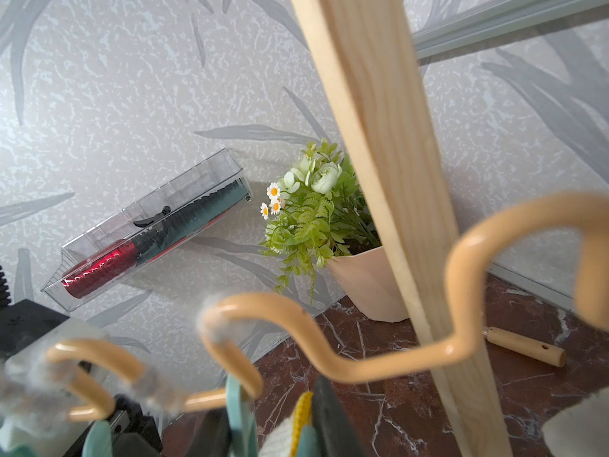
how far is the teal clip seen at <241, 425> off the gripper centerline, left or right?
left by 0.3 inches
